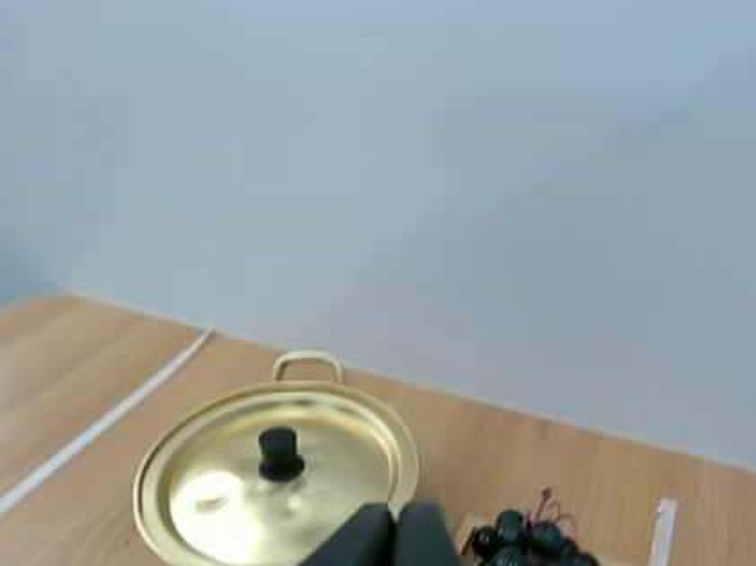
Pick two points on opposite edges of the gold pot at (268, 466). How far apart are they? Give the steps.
Real size: about 18.0 cm
Edge pixels: (154, 552), (385, 406)
Apparent size = sqrt((385 - 154)^2 + (552 - 406)^2) = 273 px
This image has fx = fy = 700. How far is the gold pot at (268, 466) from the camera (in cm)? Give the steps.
Distance from the camera = focal length * real size / apparent size = 700 * 18.0 / 273 = 46.2 cm
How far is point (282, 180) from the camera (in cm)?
55.5
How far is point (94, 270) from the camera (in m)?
0.68
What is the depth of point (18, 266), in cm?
71.2
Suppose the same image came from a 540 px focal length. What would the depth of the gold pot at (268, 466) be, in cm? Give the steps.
Distance from the camera = focal length * real size / apparent size = 540 * 18.0 / 273 = 35.6 cm
